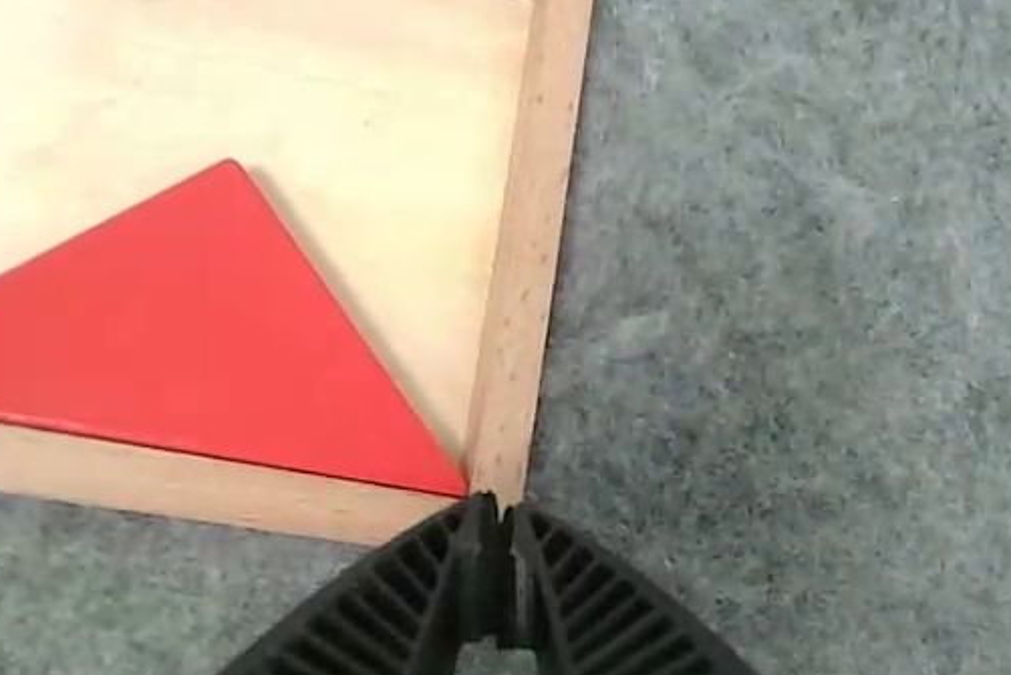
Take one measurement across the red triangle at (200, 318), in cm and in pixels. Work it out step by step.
Actual span ≈ 5.0 cm
Edge pixels: (179, 450), (227, 160)
Span in pixels = √((227 − 179)² + (450 − 160)²) = 294 px
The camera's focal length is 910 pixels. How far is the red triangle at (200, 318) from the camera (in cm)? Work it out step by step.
Depth = focal length × actual span / span in pixels = 910 × 5.0 / 294 = 15.5 cm
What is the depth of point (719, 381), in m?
0.184
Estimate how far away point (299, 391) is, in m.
0.150
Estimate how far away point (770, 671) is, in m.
0.175
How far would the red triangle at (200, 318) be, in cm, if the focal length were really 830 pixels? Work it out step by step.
Depth = focal length × actual span / span in pixels = 830 × 5.0 / 294 = 14.1 cm
